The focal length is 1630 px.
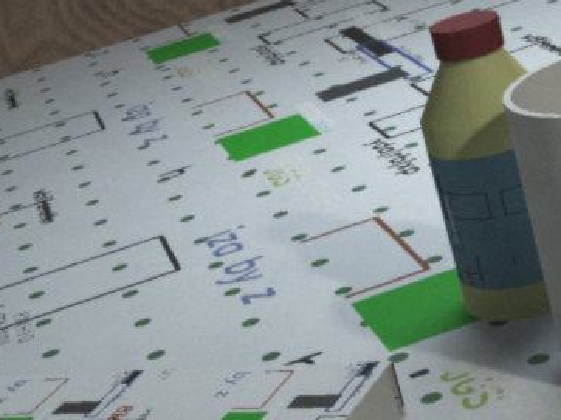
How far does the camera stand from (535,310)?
69.8 cm

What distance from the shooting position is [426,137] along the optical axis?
0.69m

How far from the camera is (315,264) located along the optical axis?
83.1cm

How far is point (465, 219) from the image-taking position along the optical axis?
2.275ft

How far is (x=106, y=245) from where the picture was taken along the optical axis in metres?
0.95

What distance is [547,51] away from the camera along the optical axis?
109.3cm
